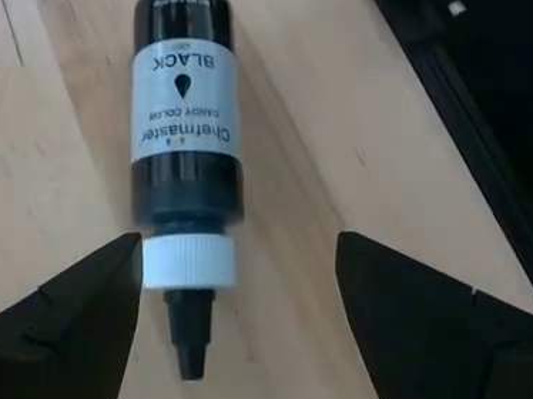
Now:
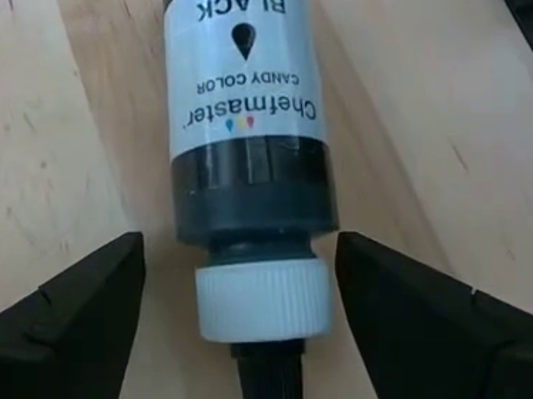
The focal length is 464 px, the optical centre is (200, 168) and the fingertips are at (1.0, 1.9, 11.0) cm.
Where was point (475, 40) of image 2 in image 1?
[371, 68]
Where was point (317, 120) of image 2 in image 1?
[230, 141]
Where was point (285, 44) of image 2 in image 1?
[211, 89]
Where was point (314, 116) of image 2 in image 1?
[228, 139]
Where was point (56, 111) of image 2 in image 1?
[57, 138]
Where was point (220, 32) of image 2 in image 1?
[167, 79]
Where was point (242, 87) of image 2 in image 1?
[179, 117]
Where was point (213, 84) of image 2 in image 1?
[159, 114]
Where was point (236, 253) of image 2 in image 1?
[169, 228]
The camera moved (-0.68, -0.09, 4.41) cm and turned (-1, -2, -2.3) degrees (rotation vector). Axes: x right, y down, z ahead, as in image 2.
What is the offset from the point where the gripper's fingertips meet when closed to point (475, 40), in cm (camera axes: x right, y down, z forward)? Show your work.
Same point in image 1: (371, 68)
Lens distortion: small
Corrected for the turn = (371, 68) rotated by (1, 2, 2.3) degrees = (394, 65)
Disparity in x = 394 − 475 = -81 px
Pixels from centre = 394 − 200 = 194 px
Depth = (focal length × move right − pixels from centre × move ahead) ÷ disparity = (464 × (-0.68) − 194 × 4.41) ÷ (-81) = (-315.52 − 855.54) ÷ (-81) = -1171.06 ÷ (-81) = 14.5 cm
Right of the camera = (x − centre x) × depth ÷ focal length = (475 − 200) × 14.5 ÷ 464 = 8.6 cm
Down from the camera = (y − centre y) × depth ÷ focal length = (40 − 168) × 14.5 ÷ 464 = -4.0 cm
From the fingertips = (right, down, depth) − fingertips = (8.6, -4.0, 14.5) − (1.0, 1.9, 11.0) = (7.6, -5.9, 3.5) cm
Would the fingertips close on that exact spot? no
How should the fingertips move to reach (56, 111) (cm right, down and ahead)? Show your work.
Same point in image 1: (57, 138)
Lens distortion: small
Corrected for the turn = (57, 138) rotated by (1, 2, 2.3) degrees = (76, 125)
Disparity in x = 76 − 56 = 20 px
Pixels from centre = 76 − 200 = -124 px
Depth = (focal length × move right − pixels from centre × move ahead) ÷ disparity = (464 × (-0.68) − (-124) × 4.41) ÷ 20 = (-315.52 − (-546.84)) ÷ 20 = 231.32 ÷ 20 = 11.6 cm
Right of the camera = (x − centre x) × depth ÷ focal length = (56 − 200) × 11.6 ÷ 464 = -3.6 cm
Down from the camera = (y − centre y) × depth ÷ focal length = (111 − 168) × 11.6 ÷ 464 = -1.4 cm
From the fingertips = (right, down, depth) − fingertips = (-3.6, -1.4, 11.6) − (1.0, 1.9, 11.0) = (-4.6, -3.3, 0.6) cm
Would the fingertips close on that exact spot? no
